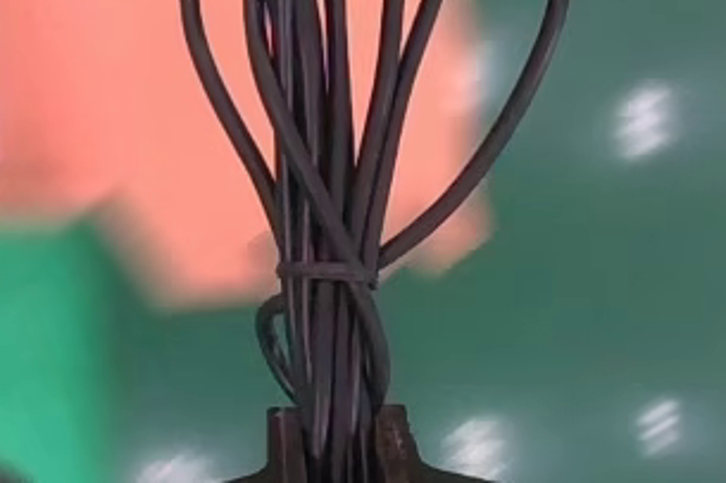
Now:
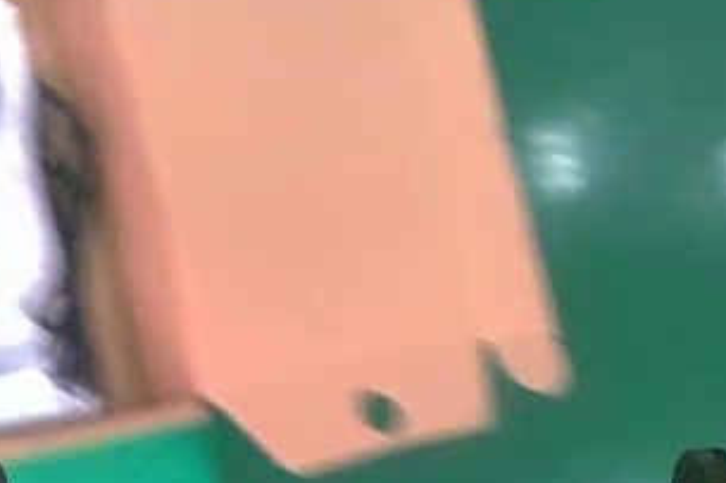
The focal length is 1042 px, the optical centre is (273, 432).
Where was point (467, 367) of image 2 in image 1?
hidden
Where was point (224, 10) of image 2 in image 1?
out of view
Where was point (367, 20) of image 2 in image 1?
out of view
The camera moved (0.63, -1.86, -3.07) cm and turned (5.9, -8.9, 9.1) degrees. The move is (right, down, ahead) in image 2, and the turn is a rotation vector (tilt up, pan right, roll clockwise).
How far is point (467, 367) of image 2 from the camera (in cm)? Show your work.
Same point in image 1: hidden, so can't triangulate
Depth: about 54.4 cm
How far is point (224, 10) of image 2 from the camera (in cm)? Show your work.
Same point in image 1: out of view, so can't triangulate
Depth: about 50.5 cm
